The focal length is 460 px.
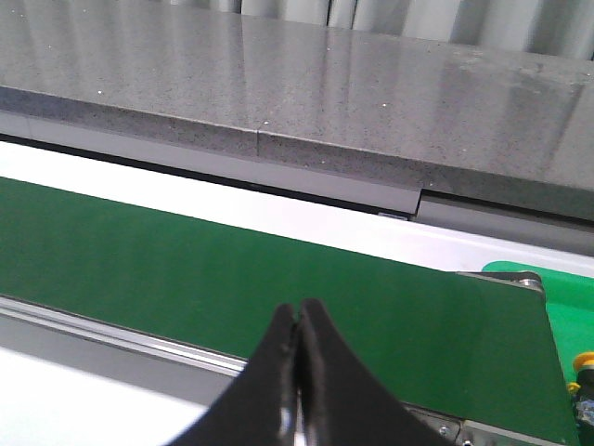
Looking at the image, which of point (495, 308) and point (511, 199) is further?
point (511, 199)

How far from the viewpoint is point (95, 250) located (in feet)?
1.37

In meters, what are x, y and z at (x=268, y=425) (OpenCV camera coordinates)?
(-0.004, 0.030, 0.065)

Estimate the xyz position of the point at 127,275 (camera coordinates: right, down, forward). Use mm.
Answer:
(-143, 54, 394)

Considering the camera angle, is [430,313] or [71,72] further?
[71,72]

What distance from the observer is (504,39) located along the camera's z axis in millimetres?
1067

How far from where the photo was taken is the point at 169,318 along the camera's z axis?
359 mm

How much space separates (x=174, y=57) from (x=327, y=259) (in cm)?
55.6

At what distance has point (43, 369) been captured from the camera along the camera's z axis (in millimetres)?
393

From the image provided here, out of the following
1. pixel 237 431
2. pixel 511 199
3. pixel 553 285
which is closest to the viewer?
pixel 237 431

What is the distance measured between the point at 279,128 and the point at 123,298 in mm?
315

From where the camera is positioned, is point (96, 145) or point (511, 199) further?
point (96, 145)

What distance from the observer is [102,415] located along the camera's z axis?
0.36 meters

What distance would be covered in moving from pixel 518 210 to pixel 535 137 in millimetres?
131

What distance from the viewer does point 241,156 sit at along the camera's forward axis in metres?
0.62

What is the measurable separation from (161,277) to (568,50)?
1.05 metres

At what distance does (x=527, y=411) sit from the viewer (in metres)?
0.32

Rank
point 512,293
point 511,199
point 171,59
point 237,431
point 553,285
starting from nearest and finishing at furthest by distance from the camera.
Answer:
point 237,431 → point 512,293 → point 553,285 → point 511,199 → point 171,59

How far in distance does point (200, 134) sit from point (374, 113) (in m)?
0.25

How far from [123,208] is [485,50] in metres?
0.89

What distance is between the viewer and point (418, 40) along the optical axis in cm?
105.6

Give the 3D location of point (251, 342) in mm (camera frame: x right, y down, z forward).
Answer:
(-33, 98, 346)

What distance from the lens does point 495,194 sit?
556mm
